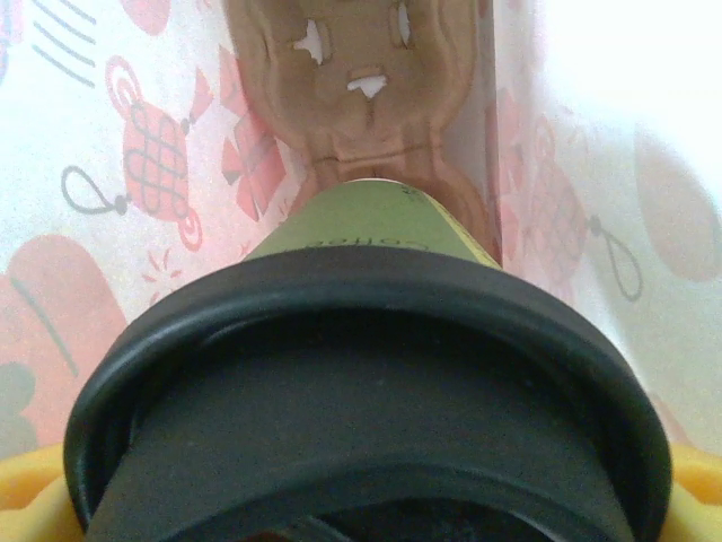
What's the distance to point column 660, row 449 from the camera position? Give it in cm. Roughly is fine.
6 centimetres.
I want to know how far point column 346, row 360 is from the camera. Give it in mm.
57 millimetres.
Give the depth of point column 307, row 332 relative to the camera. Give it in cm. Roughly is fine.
6 centimetres.
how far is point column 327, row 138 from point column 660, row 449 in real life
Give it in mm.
126 millimetres.
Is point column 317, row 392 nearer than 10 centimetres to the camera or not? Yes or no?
Yes.
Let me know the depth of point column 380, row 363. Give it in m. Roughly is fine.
0.06 metres.
